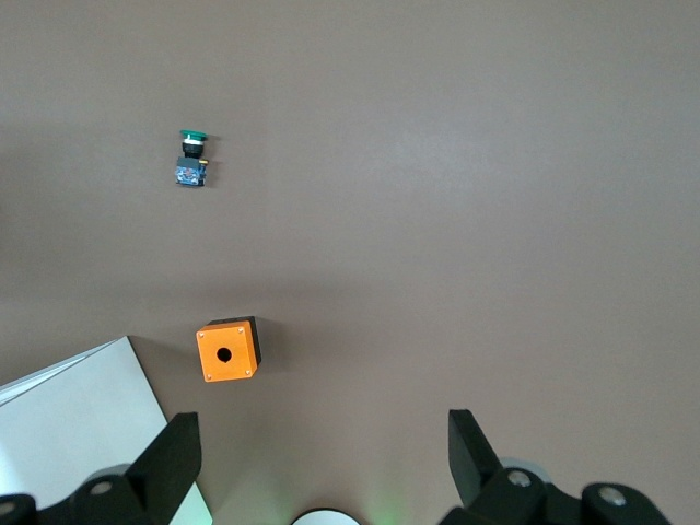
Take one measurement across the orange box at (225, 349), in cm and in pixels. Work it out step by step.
Real size ≈ 8.5 cm
Edge pixels: (200, 354), (258, 344)
Apparent size = √((258 - 200)² + (354 - 344)²) = 59 px
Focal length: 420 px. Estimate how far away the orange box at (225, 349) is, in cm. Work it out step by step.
Depth = focal length × real size / apparent size = 420 × 8.5 / 59 = 60.5 cm
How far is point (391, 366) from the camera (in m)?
0.676
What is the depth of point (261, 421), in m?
0.696
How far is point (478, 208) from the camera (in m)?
0.636
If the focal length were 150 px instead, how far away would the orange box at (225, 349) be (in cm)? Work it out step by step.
Depth = focal length × real size / apparent size = 150 × 8.5 / 59 = 21.6 cm
